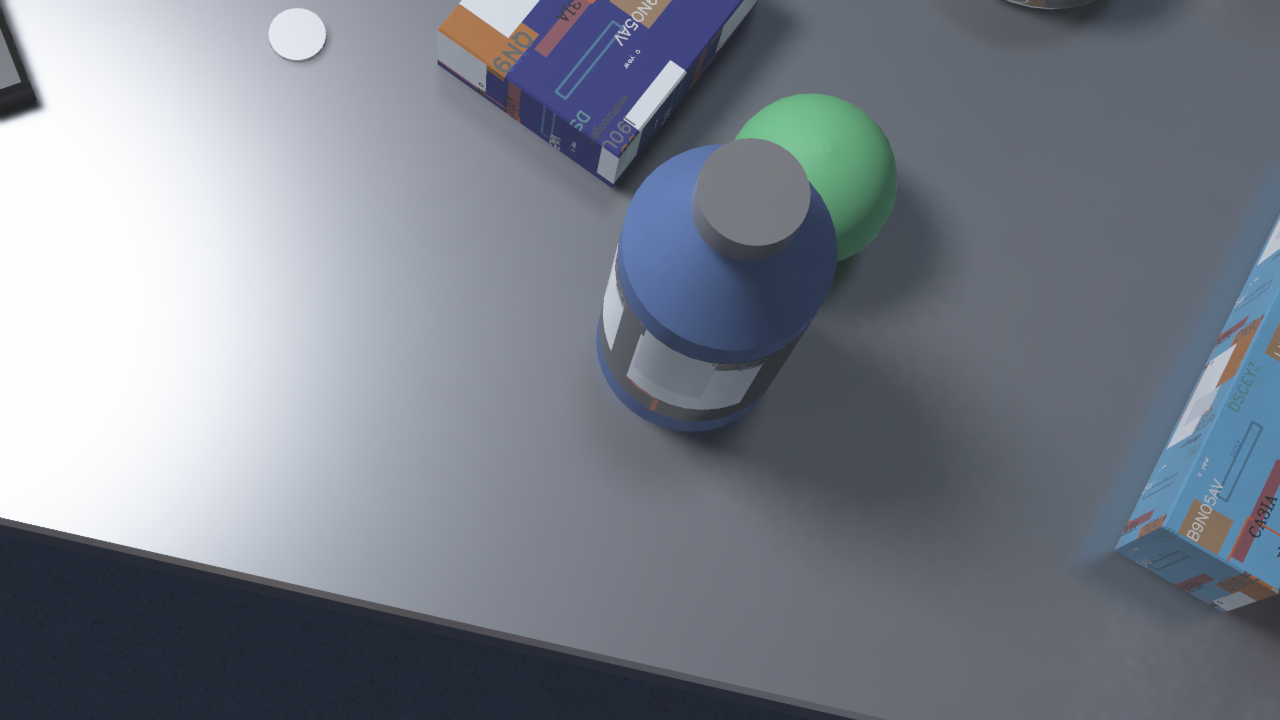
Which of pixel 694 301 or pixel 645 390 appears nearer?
pixel 694 301

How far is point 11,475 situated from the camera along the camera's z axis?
585 millimetres

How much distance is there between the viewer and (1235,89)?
664 millimetres

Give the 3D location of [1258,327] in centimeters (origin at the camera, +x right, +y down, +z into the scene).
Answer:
(19.9, -1.0, 59.2)

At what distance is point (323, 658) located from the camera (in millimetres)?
1492

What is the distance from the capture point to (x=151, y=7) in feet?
2.074

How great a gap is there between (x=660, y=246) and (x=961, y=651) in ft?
0.607

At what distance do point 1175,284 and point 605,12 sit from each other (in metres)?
0.219

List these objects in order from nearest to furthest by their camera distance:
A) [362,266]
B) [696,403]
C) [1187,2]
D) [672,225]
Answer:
1. [672,225]
2. [696,403]
3. [362,266]
4. [1187,2]

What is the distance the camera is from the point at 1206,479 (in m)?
0.576

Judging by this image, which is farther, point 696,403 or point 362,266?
point 362,266

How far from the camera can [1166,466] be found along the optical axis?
1.992 feet

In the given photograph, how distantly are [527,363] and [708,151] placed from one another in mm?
121

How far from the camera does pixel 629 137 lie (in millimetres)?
605

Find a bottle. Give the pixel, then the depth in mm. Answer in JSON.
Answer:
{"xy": [713, 283], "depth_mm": 500}

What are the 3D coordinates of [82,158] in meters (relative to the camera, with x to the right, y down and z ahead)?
(-0.186, -0.067, 0.615)

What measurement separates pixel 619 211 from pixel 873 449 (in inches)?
4.64

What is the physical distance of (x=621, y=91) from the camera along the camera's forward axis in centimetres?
60.9
